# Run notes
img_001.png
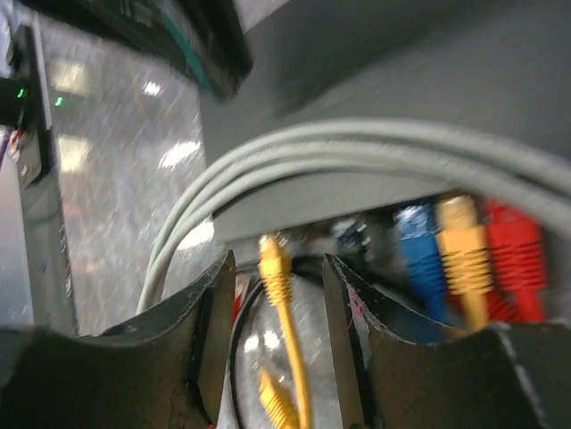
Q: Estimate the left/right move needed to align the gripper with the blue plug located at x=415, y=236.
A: 0.050 meters to the right, approximately.
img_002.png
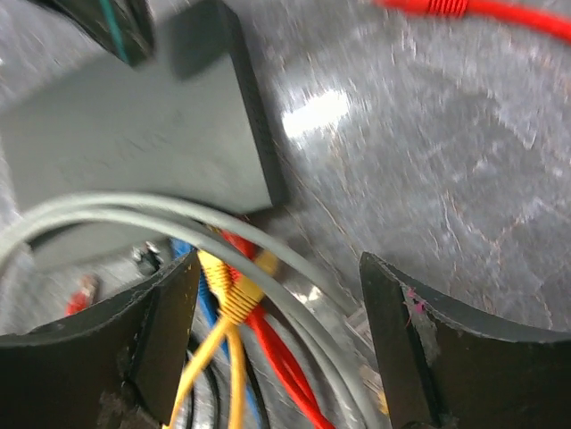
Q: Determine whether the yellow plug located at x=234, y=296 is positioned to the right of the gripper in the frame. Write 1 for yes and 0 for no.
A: 0
